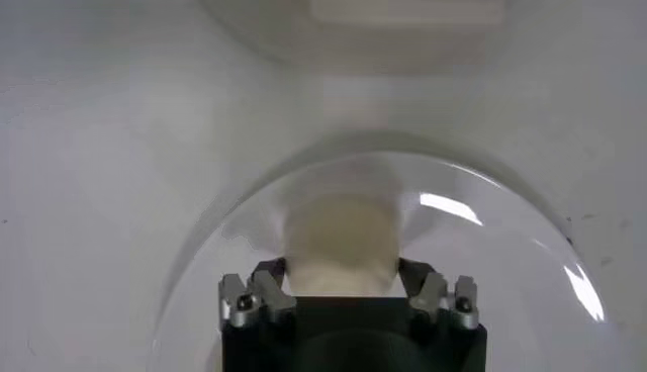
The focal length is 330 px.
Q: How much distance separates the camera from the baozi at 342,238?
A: 24.2 centimetres or so.
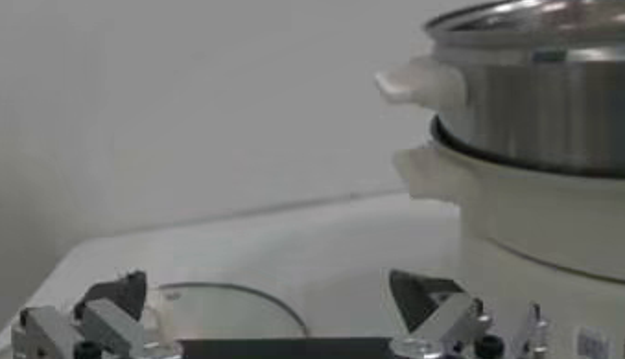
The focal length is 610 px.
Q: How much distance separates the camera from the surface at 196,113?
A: 71.6 centimetres or so.
